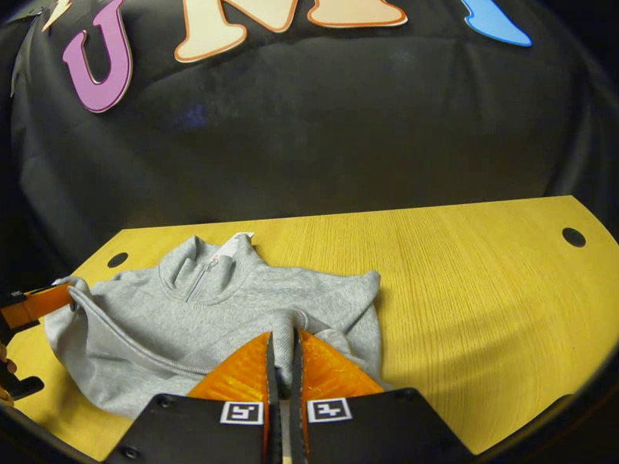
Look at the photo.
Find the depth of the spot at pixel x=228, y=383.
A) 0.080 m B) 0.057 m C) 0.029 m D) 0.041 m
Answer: A
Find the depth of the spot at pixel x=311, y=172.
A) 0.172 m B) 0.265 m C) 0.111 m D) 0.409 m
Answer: D
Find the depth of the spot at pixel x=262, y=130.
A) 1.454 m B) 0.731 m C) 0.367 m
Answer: C
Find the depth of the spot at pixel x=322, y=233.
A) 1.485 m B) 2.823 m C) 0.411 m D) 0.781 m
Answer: C
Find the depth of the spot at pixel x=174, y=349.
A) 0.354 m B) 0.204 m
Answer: B
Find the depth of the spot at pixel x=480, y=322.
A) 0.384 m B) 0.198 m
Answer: B
